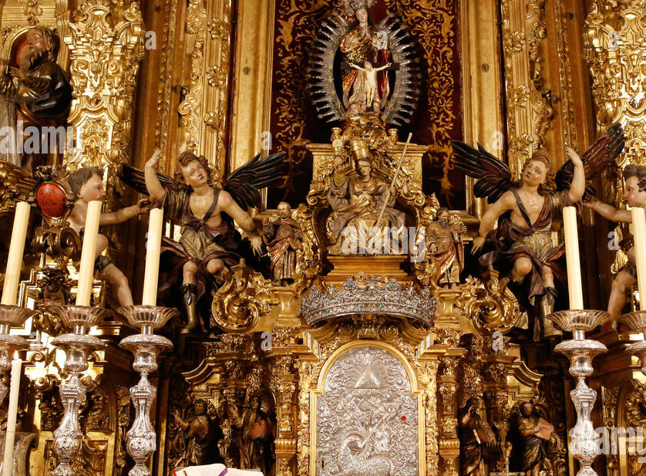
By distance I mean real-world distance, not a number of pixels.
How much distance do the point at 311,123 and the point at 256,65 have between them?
0.89m

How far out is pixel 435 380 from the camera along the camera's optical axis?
15.1 ft

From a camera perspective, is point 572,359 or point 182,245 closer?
point 572,359

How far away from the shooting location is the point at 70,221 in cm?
612

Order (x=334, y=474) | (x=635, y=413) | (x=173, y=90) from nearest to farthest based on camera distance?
(x=334, y=474), (x=635, y=413), (x=173, y=90)

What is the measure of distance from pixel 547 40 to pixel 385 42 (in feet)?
5.51

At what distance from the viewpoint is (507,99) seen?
25.8 feet

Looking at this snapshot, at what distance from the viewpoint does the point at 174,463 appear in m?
5.87

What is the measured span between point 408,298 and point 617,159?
107 inches

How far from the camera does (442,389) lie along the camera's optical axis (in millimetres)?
4652

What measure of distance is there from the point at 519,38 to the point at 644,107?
2.01 metres

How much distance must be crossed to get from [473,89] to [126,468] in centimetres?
495

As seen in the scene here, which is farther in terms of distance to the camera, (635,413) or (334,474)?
(635,413)

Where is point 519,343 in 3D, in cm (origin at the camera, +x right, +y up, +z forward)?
(155, -83, 604)

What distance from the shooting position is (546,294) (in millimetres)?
5925

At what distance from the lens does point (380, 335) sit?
15.6 feet

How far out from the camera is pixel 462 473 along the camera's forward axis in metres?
4.76

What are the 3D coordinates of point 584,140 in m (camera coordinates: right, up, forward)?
(2.42, 0.90, 7.12)

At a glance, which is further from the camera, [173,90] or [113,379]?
[173,90]

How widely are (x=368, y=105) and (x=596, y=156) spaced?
7.11 ft

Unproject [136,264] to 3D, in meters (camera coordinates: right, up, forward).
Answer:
(-1.59, -0.23, 6.82)

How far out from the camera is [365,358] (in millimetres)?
4733

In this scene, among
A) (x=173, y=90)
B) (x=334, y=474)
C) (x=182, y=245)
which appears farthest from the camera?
(x=173, y=90)
